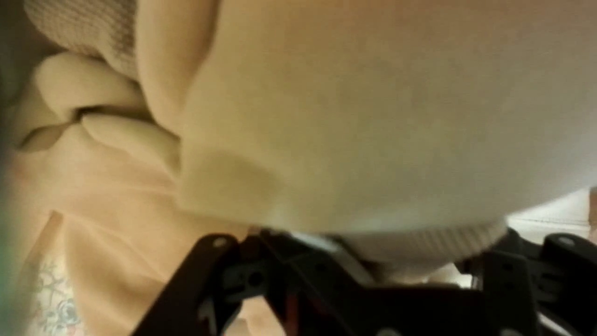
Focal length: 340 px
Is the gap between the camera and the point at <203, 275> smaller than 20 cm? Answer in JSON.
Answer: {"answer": true}
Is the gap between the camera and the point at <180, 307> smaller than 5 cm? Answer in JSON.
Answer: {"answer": false}
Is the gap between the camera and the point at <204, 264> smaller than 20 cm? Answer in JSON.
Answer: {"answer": true}
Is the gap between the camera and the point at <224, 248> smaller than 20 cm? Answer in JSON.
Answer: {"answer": true}
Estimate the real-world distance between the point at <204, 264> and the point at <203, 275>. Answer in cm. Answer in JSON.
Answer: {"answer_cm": 0.5}
